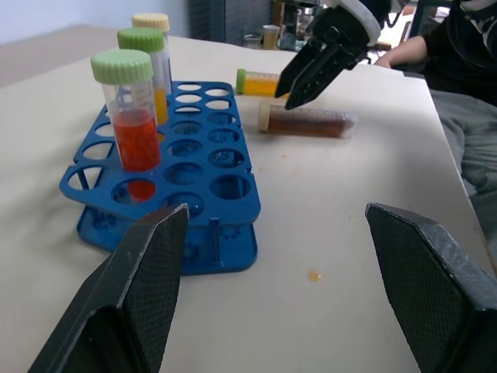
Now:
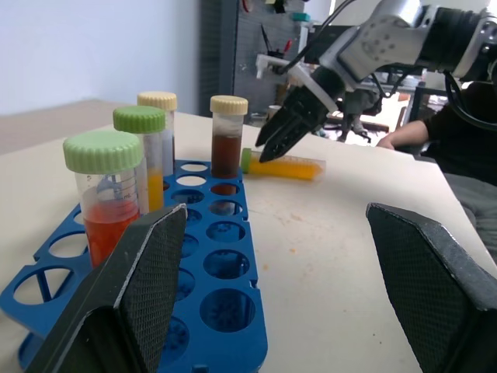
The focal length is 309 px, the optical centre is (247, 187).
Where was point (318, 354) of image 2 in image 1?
[298, 224]
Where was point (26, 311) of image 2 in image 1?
[80, 193]
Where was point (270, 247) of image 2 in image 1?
[263, 153]
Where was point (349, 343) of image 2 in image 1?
[323, 217]
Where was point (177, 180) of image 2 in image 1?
[176, 98]
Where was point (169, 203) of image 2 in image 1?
[173, 118]
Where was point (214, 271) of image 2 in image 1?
[217, 166]
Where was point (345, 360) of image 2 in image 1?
[318, 228]
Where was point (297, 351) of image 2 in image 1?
[282, 223]
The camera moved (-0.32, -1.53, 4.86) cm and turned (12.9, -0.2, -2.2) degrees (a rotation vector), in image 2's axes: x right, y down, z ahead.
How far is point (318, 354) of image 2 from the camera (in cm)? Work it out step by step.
In image 1: (298, 224)
Lens distortion: small
Without the rotation = (298, 224) rotated by (-12.9, 0.2, 2.2) degrees = (299, 300)
Shift in y = 300 - 354 = -54 px
Pixels from centre = 300 - 187 = 113 px
Depth = (focal length · move down - pixels from centre · move ahead) / shift = (309 · (-1.53) - 113 · 4.86) / (-54) = (-472.77 - 549.18) / (-54) = -1021.95 / (-54) = 18.9 cm
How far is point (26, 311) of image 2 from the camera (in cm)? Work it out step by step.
In image 1: (80, 193)
Lens distortion: small
Without the rotation = (80, 193) rotated by (-12.9, 0.2, 2.2) degrees = (75, 257)
Shift in y = 257 - 311 = -54 px
Pixels from centre = 257 - 187 = 70 px
Depth = (focal length · move down - pixels from centre · move ahead) / shift = (309 · (-1.53) - 70 · 4.86) / (-54) = (-472.77 - 340.2) / (-54) = -812.97 / (-54) = 15.1 cm
